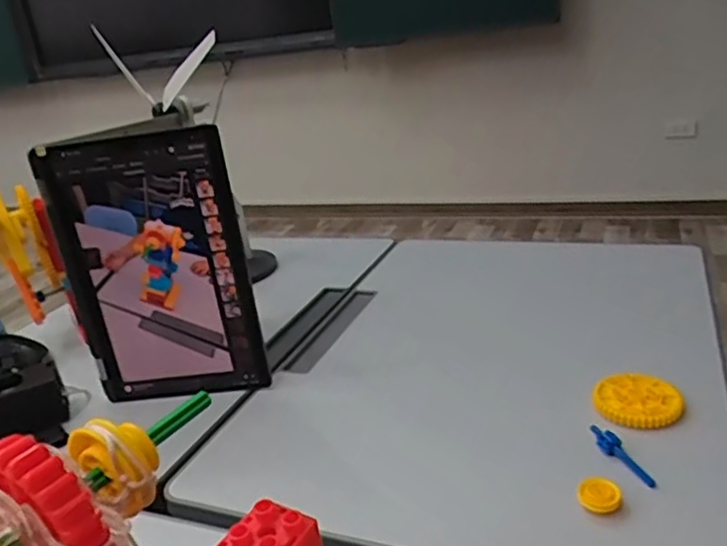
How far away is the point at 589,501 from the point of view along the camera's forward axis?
0.497m

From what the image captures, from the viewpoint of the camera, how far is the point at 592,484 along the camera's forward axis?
504 mm

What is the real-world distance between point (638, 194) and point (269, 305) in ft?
5.580

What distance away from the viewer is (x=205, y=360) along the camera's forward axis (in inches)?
28.78

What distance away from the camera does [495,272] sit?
1.022 meters

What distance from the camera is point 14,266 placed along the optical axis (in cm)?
86.8

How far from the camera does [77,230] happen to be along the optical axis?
2.228 feet

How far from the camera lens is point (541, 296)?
992mm

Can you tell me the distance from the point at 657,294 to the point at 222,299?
58.1cm

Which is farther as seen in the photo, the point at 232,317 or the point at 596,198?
the point at 596,198

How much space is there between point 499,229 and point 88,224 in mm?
2262

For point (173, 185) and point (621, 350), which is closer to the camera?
point (173, 185)

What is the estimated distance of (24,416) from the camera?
0.707 meters

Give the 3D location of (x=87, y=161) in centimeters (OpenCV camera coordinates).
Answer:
(-28.2, -11.4, 65.1)

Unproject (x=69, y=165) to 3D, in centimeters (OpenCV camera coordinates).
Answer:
(-30.1, -11.0, 65.1)

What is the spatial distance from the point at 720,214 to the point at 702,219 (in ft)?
0.180

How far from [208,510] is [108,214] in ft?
1.050

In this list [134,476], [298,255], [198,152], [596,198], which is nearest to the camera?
[134,476]

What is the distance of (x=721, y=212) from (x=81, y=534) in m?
2.232

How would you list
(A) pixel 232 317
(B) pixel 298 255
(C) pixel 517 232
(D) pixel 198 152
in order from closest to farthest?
1. (D) pixel 198 152
2. (A) pixel 232 317
3. (B) pixel 298 255
4. (C) pixel 517 232

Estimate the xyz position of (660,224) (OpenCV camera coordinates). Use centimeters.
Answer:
(105.2, -17.2, 225.7)

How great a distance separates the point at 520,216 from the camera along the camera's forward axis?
263.0cm

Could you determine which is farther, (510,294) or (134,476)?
(510,294)
